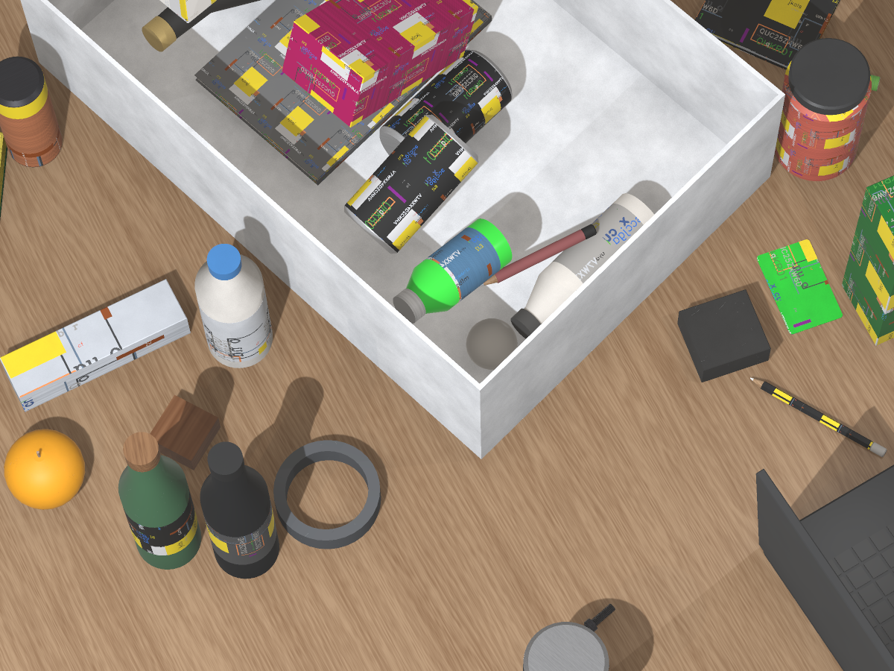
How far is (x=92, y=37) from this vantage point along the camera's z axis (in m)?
2.974

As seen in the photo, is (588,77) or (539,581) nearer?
(539,581)

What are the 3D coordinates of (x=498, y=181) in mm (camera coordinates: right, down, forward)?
(50, -147, 2905)

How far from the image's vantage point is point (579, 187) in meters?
2.901

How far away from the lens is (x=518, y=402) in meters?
2.764

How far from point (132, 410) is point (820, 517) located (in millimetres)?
643

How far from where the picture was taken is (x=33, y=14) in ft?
9.371

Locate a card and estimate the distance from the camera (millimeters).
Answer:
[799, 286], 2859 millimeters

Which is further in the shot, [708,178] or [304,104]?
[304,104]

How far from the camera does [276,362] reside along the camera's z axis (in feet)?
9.315

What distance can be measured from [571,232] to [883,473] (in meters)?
0.376

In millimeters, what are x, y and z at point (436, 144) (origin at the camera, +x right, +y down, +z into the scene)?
(-10, -176, 2790)

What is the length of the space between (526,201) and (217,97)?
32.0 cm

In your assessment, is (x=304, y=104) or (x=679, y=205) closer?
(x=679, y=205)

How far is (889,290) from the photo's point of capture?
8.938 feet

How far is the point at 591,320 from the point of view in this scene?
2763mm

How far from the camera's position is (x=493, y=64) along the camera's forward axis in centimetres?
288.3

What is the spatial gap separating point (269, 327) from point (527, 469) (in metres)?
0.273
